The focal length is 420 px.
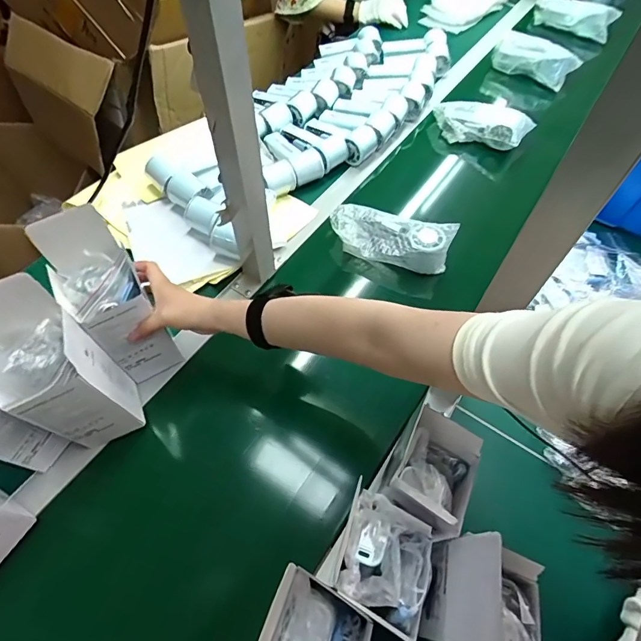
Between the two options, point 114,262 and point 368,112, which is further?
point 368,112

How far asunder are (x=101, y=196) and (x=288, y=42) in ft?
5.34

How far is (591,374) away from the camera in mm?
219

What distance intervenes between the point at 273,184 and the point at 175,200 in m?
0.18

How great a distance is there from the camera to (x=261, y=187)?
54.1 cm

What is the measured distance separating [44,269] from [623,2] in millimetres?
1480

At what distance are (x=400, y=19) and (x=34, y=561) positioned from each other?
1.40 m

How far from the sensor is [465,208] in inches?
43.54

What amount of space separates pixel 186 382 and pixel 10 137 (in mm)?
1403

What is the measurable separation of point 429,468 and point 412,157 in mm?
849

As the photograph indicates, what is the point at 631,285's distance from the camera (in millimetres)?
639

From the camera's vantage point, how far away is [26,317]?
40.7 cm

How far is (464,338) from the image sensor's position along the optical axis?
300 millimetres

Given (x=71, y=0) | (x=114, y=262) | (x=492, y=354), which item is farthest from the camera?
(x=71, y=0)

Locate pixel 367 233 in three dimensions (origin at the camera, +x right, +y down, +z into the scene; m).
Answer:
(0.078, -0.145, 0.704)

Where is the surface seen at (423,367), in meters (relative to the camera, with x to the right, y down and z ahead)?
(0.082, 0.037, 0.336)

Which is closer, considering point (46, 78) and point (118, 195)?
point (118, 195)

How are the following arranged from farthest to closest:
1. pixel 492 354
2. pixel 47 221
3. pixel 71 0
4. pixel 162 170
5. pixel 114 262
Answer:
pixel 71 0 → pixel 162 170 → pixel 114 262 → pixel 47 221 → pixel 492 354

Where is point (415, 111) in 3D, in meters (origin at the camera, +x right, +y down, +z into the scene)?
(0.199, -0.439, 0.885)

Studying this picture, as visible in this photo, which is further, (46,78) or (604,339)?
(46,78)

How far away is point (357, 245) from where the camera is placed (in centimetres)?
69.3

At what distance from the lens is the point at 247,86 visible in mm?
429

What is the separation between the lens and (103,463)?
694 millimetres
